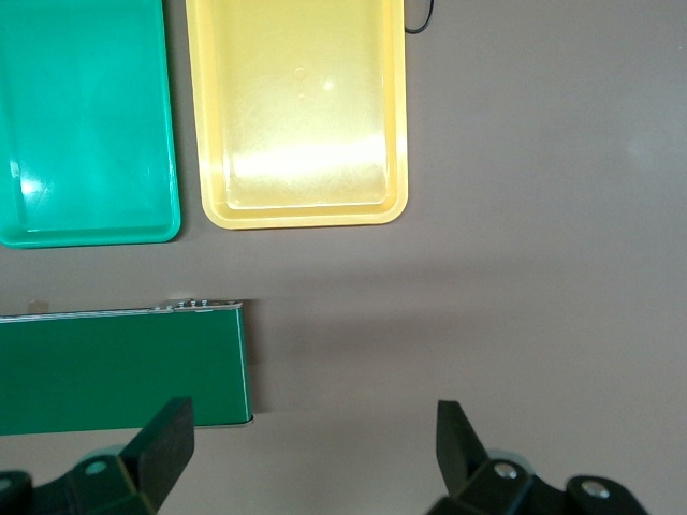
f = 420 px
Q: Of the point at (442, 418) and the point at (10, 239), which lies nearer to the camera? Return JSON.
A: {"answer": "point at (442, 418)"}
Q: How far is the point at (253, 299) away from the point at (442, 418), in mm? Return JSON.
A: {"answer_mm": 464}
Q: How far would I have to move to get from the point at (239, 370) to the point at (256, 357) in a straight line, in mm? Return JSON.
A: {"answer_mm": 62}
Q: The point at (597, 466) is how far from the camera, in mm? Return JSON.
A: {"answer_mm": 603}
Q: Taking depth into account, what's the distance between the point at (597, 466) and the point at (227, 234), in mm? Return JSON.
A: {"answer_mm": 630}
